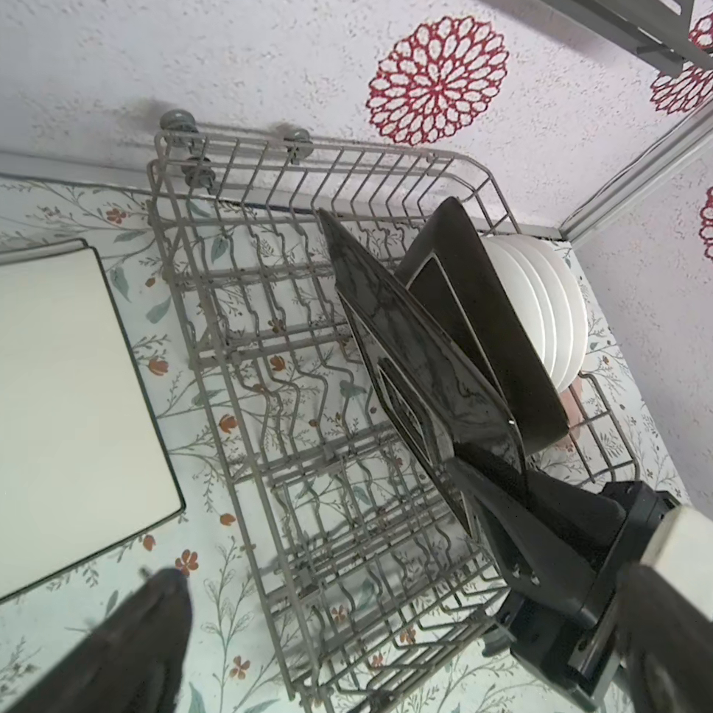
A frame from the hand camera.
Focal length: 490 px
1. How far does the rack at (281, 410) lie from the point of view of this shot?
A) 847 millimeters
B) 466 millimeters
B) 466 millimeters
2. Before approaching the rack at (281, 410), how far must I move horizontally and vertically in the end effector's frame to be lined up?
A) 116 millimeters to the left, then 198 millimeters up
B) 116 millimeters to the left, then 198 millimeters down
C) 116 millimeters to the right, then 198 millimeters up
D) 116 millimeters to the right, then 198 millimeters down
B) 116 millimeters to the left, then 198 millimeters down
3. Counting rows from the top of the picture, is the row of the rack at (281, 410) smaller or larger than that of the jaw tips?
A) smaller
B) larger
A) smaller
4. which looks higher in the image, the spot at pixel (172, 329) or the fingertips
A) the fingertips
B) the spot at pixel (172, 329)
B) the spot at pixel (172, 329)
